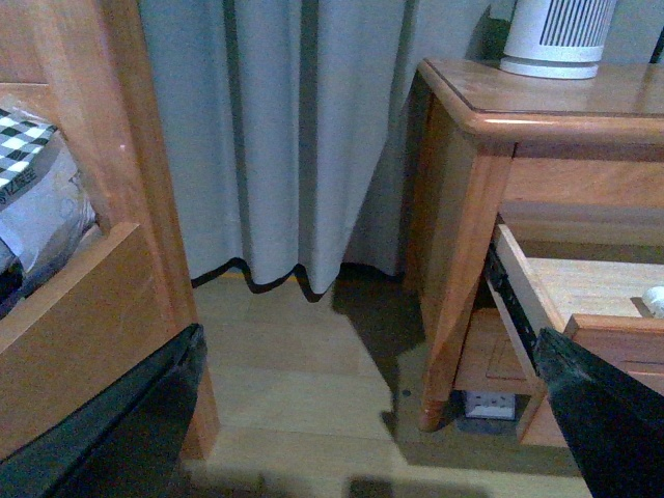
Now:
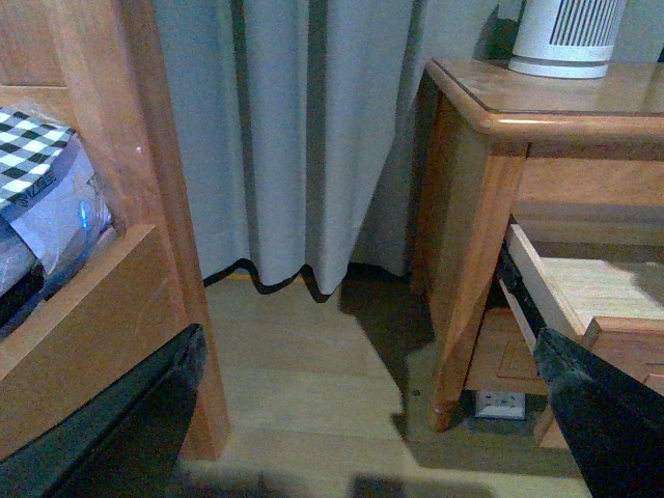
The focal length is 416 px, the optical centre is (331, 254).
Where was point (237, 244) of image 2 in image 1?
[230, 243]
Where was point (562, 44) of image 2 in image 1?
[552, 44]
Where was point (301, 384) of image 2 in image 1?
[292, 383]
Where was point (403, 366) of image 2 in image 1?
[393, 366]
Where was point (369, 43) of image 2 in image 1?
[361, 42]
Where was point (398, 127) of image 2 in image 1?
[391, 126]
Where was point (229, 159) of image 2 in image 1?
[222, 158]
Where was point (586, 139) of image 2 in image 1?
[572, 139]
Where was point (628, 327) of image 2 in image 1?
[607, 327]
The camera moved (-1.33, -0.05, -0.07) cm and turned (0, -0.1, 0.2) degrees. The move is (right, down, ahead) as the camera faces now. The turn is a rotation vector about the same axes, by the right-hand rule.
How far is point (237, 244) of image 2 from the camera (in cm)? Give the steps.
Same point in image 1: (230, 243)
Lens distortion: small
Without the rotation = (230, 243) rotated by (0, 0.1, -0.2) degrees = (231, 243)
Shift in x = 231 - 237 = -6 px, too small to triangulate
Depth by eye: about 92.3 cm
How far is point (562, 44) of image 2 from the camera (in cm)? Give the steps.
Same point in image 1: (552, 44)
Lens distortion: small
Without the rotation = (552, 44) rotated by (0, 0.1, -0.2) degrees = (552, 43)
Shift in x = 552 - 562 = -10 px
Pixels from centre = 552 - 331 = 221 px
Depth = (focal length * move right - pixels from centre * move ahead) / shift = (416 * (-1.33) - 221 * (-0.07)) / (-10) = (-553.28 - (-15.47)) / (-10) = -537.81 / (-10) = 53.8 cm
